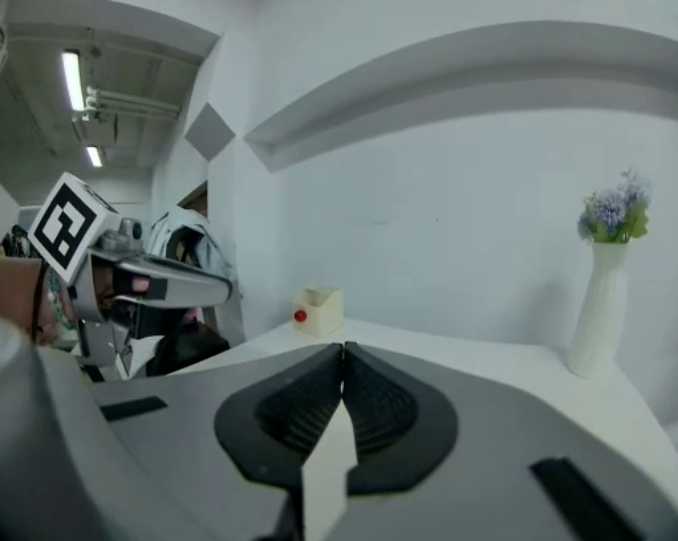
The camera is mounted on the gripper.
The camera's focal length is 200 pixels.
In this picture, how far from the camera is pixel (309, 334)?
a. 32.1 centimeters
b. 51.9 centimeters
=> b.
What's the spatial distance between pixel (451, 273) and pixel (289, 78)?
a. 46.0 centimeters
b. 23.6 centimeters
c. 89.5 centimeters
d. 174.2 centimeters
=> c.
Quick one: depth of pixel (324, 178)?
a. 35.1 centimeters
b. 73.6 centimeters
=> b.
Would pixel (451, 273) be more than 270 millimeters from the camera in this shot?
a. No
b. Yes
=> b.
